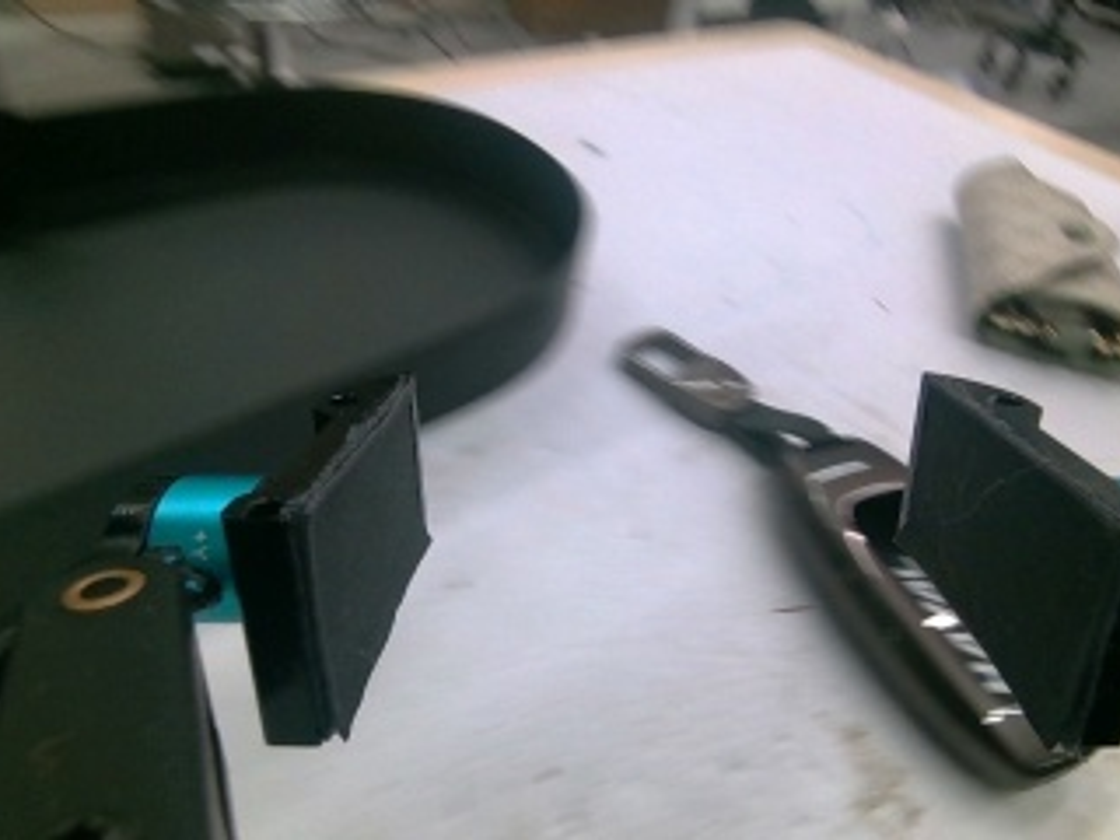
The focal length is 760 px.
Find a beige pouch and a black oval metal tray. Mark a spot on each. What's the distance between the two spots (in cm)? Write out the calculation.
Beige pouch: pixel (1055, 302), depth ≈ 26.6 cm
Black oval metal tray: pixel (148, 271), depth ≈ 23.2 cm
Gap across the image ≈ 29.9 cm
Depth gap = 26.6 - 23.2 = 3.4 cm
Distance = √(gap across the image² + depth gap²) = √(29.9² + 3.4²) = 30.1 cm
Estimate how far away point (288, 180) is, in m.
0.280
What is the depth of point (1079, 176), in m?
0.429
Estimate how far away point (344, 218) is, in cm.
27.0
